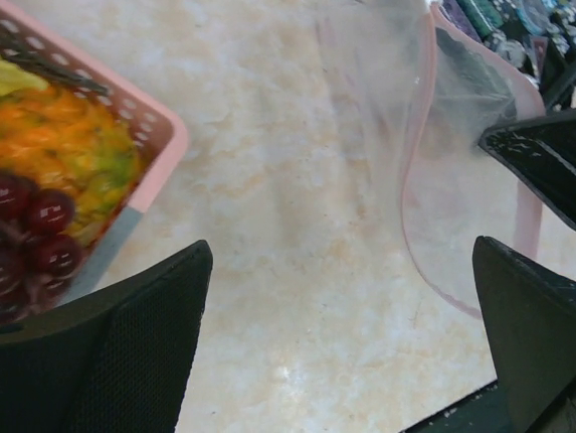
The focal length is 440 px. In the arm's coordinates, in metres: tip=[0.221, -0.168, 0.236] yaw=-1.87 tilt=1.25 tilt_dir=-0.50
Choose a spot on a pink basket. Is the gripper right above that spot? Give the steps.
Pink basket: pixel (158, 131)
Where the gripper would land: (192, 296)
Offset right in the picture ≈ -0.049 m
Offset up in the picture ≈ 0.098 m
Picture right, in the arm's axes = (cos(yaw), sin(yaw)) = (cos(-1.87), sin(-1.87)) = (-0.295, -0.956)
Picture up, in the arm's axes = (-sin(yaw), cos(yaw)) = (0.956, -0.295)
Move = offset right × picture right + offset up × picture up = -0.049 × (-0.295, -0.956) + 0.098 × (0.956, -0.295) = (0.108, 0.018) m
Goal = tip + move = (0.221, -0.168) + (0.108, 0.018) = (0.329, -0.150) m
Length of the move = √(0.108² + 0.018²) = 0.109 m
Lined up (within 0.02 m)? 0.109 ≥ 0.02, so no
